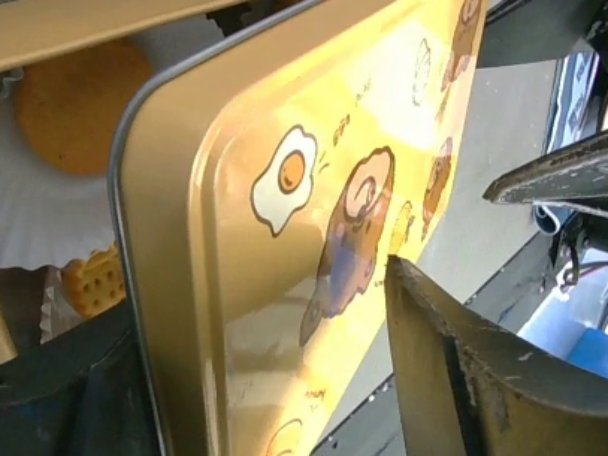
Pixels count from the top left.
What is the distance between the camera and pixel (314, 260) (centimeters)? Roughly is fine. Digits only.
13
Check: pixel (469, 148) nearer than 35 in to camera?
yes
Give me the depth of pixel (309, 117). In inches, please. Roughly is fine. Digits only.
4
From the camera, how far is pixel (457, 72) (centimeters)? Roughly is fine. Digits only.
20
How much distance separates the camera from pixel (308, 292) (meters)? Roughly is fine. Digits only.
0.13
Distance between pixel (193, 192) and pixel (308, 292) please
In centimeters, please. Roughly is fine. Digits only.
6
